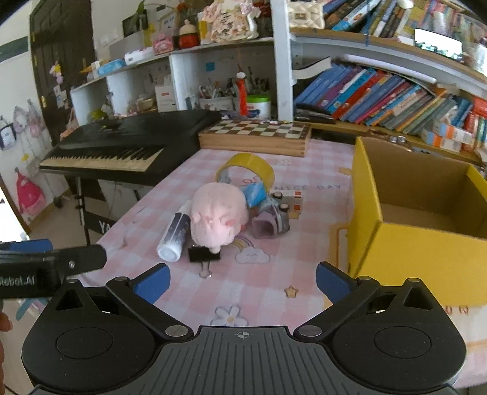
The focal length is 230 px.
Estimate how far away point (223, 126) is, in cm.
61.7
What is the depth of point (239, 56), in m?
0.80
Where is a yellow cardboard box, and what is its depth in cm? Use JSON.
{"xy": [396, 180], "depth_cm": 32.9}
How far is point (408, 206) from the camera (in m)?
0.35
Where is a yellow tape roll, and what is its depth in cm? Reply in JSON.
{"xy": [247, 161], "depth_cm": 34.8}
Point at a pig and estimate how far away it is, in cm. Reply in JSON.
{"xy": [218, 209], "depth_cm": 26.3}
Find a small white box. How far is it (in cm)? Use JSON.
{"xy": [164, 92], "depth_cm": 80.3}
